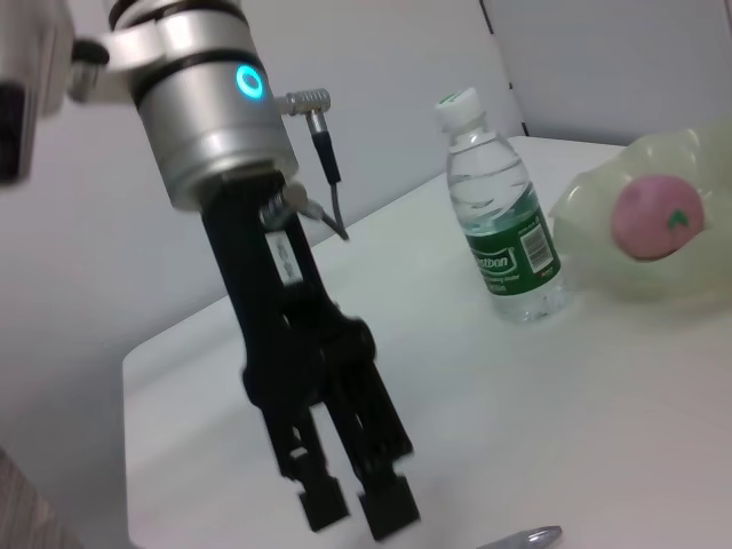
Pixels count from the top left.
farther one between the point at (119, 292) and the point at (593, 221) - The point at (119, 292)
farther one between the point at (316, 382) and the point at (209, 324) - The point at (209, 324)
farther one between the point at (348, 31) and the point at (609, 308) - The point at (348, 31)
distance from the point at (209, 324) to the point at (119, 292) - 13.2 cm
spatial distance the point at (348, 31) to the point at (593, 221) - 44.8 cm
